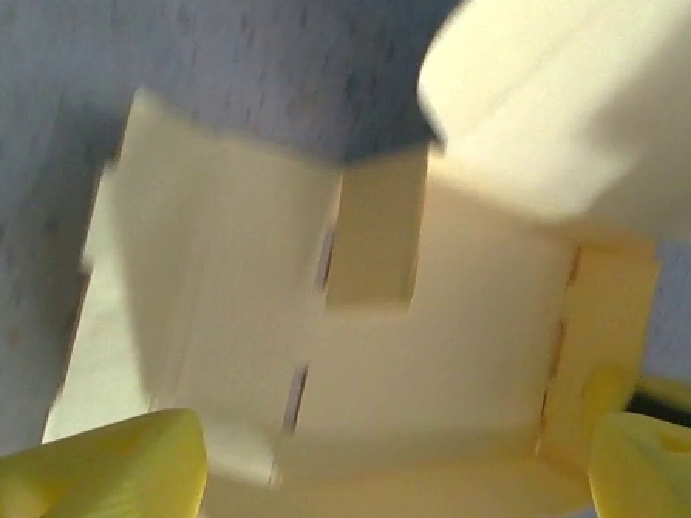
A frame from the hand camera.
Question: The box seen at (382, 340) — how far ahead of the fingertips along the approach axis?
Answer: 4.0 in forward.

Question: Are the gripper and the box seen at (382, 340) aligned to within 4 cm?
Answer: no

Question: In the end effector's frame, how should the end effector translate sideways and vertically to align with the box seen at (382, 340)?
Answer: 0.2 in left; 2.4 in down.

